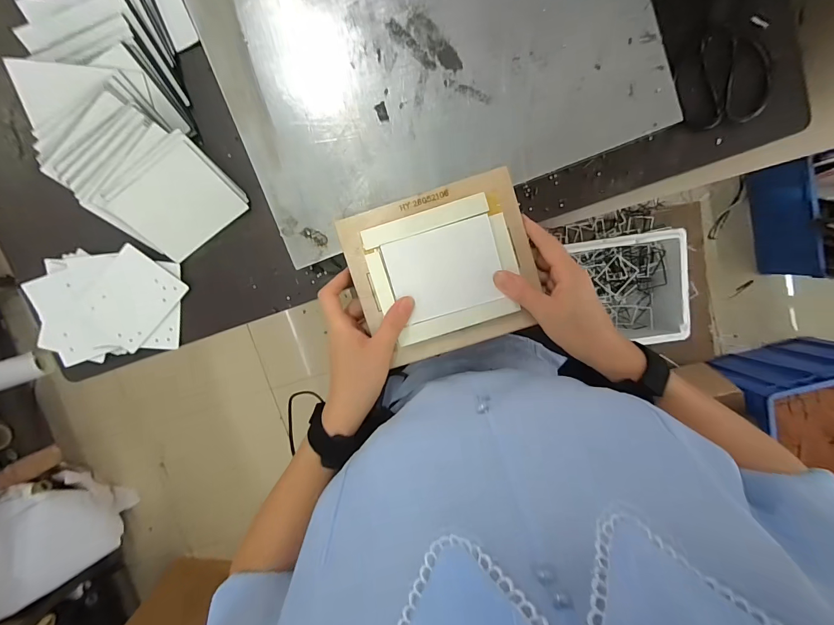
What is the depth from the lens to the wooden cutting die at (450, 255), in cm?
36.1
